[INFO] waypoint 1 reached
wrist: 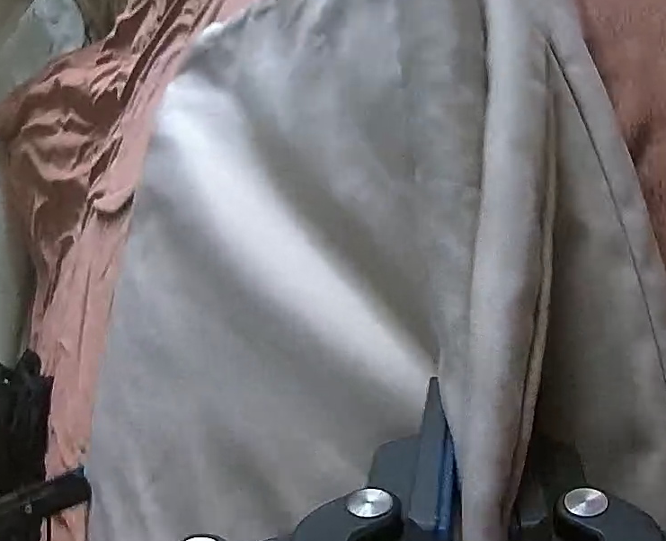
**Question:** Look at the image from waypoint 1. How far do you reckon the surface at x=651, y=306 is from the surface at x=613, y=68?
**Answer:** 10.8 centimeters

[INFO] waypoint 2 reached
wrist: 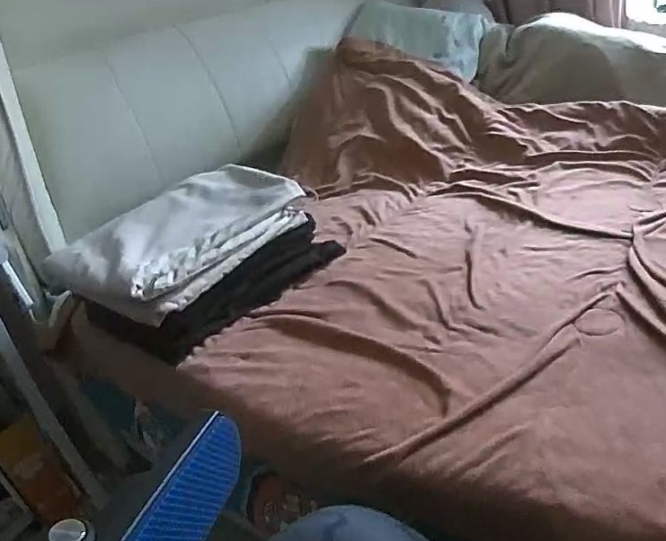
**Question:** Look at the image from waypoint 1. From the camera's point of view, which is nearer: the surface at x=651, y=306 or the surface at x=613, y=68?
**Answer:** the surface at x=651, y=306

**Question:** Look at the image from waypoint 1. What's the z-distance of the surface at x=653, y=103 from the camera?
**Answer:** 16.4 centimeters

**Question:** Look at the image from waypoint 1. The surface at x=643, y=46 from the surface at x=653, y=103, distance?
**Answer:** 2.8 centimeters

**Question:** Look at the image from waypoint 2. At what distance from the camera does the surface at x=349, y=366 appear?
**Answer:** 50.1 centimeters

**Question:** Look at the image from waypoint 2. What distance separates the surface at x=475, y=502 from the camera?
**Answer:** 35.0 centimeters

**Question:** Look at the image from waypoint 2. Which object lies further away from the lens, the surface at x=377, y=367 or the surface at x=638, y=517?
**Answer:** the surface at x=377, y=367

